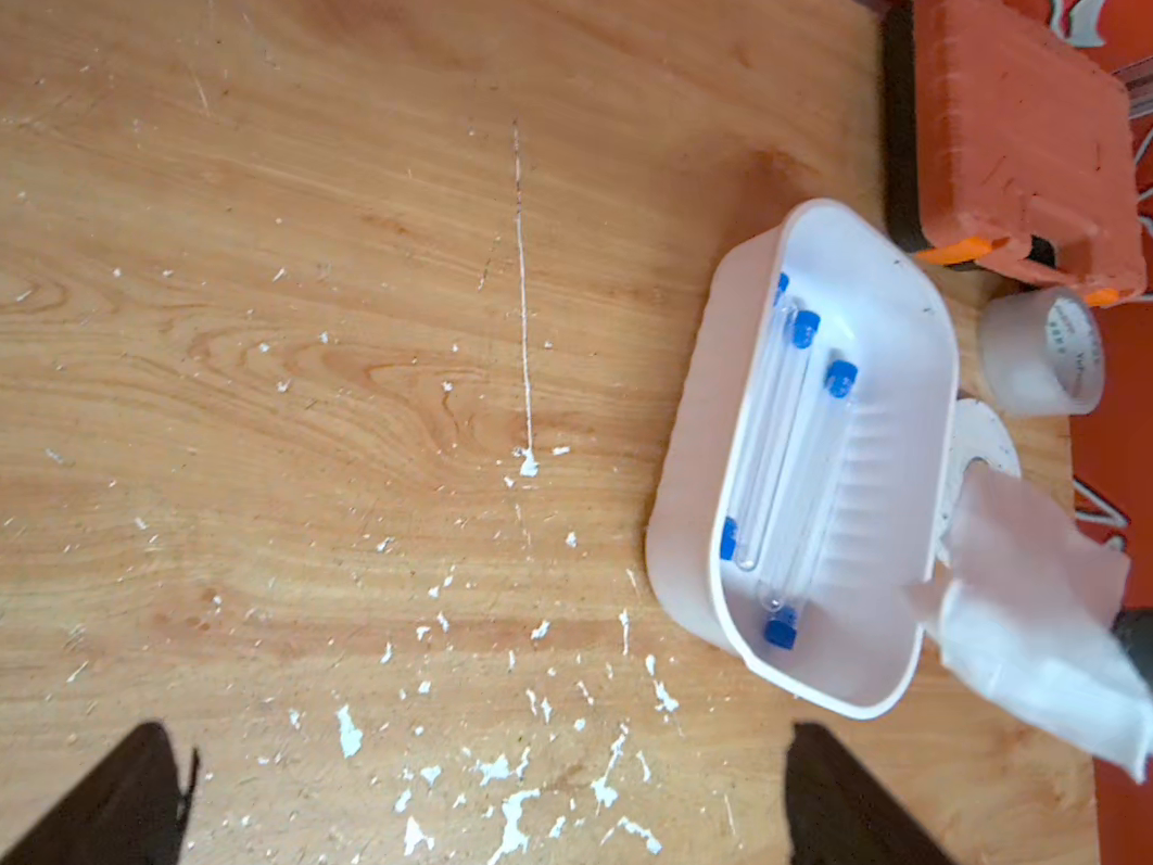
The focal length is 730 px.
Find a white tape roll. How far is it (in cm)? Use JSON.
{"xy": [1043, 353], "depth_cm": 54.9}
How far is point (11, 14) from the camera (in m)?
0.291
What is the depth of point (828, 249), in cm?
44.5
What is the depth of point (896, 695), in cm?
38.5
